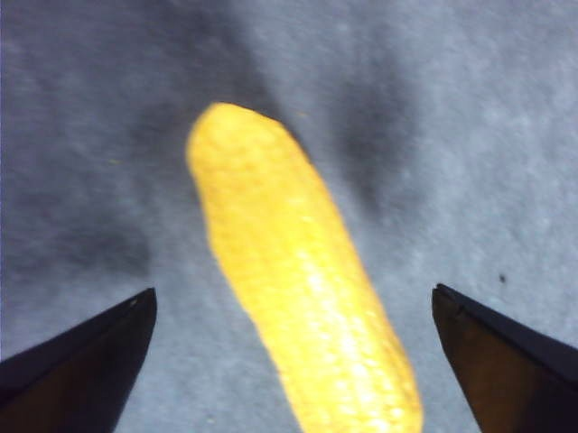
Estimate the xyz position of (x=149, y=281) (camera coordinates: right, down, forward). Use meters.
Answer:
(-0.053, 0.024, 0.149)

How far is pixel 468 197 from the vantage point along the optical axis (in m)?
0.180

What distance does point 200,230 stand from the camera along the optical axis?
0.499 ft

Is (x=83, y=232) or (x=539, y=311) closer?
(x=83, y=232)

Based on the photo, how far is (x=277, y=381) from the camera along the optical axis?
167 mm

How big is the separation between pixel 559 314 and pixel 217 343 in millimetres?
165

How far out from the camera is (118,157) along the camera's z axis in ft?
0.465

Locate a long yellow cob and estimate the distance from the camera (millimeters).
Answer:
(298, 289), 125 millimeters

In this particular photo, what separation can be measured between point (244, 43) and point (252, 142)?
0.151 ft

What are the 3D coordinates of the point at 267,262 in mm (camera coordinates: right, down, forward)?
(-9, 14, 125)

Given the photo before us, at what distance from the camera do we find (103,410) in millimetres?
100

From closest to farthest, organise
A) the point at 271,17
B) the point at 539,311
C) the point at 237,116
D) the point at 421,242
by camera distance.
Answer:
1. the point at 237,116
2. the point at 271,17
3. the point at 421,242
4. the point at 539,311

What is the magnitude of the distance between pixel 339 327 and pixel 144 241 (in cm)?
7.5

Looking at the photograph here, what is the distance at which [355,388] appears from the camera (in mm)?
128

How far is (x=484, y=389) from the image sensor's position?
0.105m

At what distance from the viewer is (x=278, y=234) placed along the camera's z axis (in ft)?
0.407

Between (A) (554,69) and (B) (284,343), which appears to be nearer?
(B) (284,343)

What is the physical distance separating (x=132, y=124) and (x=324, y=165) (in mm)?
71
